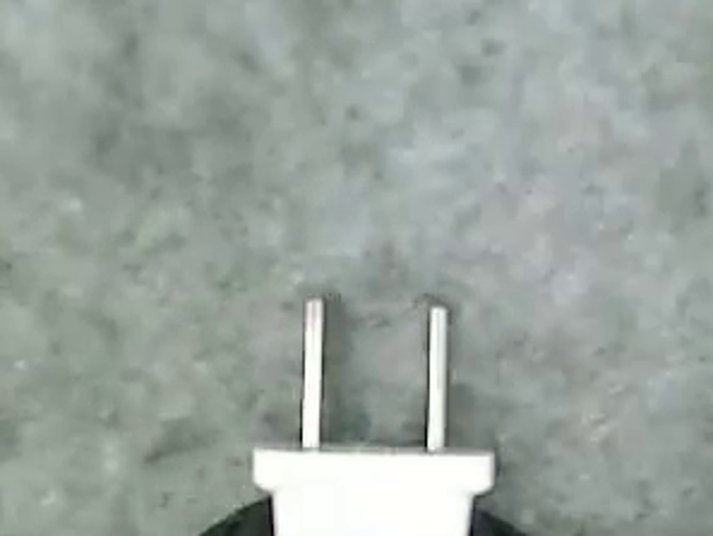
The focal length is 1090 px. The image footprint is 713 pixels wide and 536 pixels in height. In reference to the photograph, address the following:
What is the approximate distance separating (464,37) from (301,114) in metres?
0.02

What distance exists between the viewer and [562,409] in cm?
13.6

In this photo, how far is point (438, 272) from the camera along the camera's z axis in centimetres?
12.9

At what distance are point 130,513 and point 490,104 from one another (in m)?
0.07

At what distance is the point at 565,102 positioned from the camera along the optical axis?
0.404 feet

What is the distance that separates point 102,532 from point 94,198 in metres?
0.04

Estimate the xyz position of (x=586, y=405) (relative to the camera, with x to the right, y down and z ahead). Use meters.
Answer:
(0.029, 0.017, 0.136)

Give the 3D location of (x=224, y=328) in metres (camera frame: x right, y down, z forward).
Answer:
(-0.016, 0.007, 0.130)

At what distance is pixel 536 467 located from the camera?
0.14 metres

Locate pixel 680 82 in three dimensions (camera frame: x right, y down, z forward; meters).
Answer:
(0.036, -0.021, 0.123)

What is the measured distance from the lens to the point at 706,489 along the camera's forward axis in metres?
0.14

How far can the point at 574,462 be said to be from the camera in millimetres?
138

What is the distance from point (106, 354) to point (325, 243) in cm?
2.9

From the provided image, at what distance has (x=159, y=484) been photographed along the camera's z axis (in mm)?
137

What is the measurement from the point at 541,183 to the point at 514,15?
0.75 inches

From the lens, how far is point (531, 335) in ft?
0.43

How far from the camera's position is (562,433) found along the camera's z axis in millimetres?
137

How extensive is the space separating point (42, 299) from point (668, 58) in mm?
76
